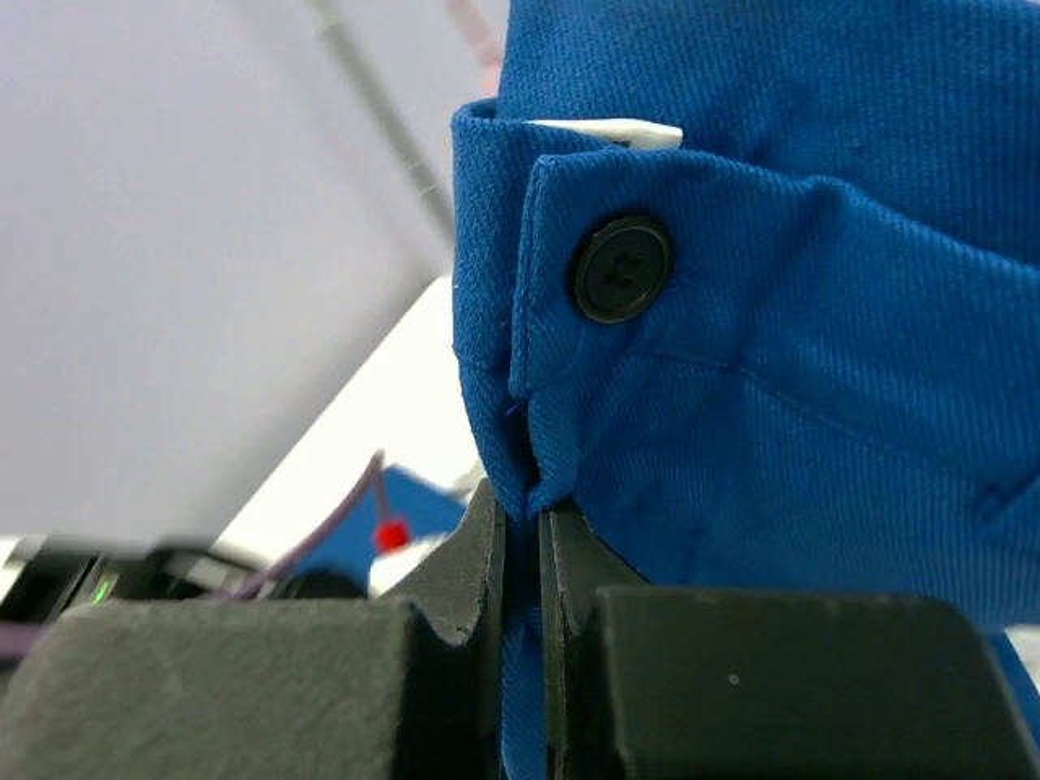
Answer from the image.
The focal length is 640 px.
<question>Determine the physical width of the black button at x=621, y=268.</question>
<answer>around 2.1cm</answer>
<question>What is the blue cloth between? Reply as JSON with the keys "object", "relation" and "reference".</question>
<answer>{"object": "blue cloth", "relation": "between", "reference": "gripper fingers"}</answer>
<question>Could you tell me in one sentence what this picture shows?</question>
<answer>A two-fingered gripper is holding a piece of blue fabric with a dark button on it, with a blurry white and grey background behind.</answer>
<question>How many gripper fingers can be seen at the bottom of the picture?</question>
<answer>two fingers</answer>
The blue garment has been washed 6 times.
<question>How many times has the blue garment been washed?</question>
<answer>6 times</answer>
